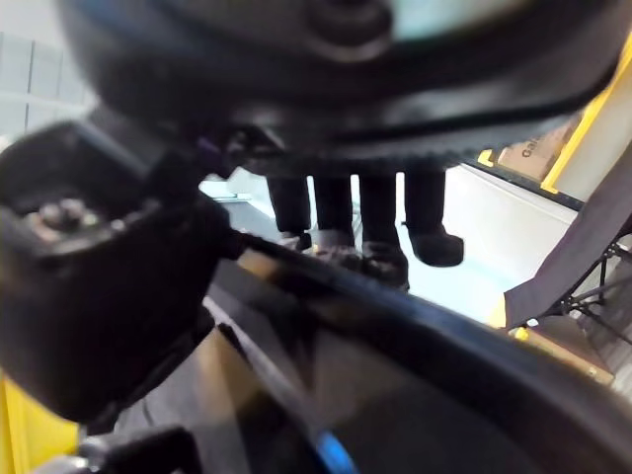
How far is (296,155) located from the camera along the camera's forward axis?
0.063m

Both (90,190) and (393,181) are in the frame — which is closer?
(90,190)

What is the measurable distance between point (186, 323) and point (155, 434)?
0.090 ft

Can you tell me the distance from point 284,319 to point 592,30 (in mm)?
75

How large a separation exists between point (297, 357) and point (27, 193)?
60 mm

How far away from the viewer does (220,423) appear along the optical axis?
0.232 ft

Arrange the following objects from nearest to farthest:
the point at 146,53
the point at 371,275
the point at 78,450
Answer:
the point at 146,53 → the point at 78,450 → the point at 371,275

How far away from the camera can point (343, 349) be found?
6.0 cm

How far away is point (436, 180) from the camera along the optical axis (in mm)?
100

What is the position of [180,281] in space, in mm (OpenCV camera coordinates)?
(-30, 8, 64)

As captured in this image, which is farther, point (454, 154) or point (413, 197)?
point (413, 197)

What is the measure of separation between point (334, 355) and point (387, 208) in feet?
0.213

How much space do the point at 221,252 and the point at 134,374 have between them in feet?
0.097

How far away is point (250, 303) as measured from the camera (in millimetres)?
73

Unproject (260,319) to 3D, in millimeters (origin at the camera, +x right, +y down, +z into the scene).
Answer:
(-15, 18, 70)

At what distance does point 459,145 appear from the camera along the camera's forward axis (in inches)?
2.46

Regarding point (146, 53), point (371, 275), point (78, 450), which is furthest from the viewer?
point (371, 275)

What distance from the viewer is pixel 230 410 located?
0.070m

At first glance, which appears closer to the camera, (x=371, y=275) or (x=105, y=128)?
(x=105, y=128)

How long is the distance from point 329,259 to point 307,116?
0.183ft

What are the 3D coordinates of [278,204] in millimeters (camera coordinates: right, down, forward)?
(-16, -14, 112)

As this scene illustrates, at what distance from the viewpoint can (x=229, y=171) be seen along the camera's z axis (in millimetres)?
67

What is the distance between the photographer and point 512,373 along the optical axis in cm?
5.1
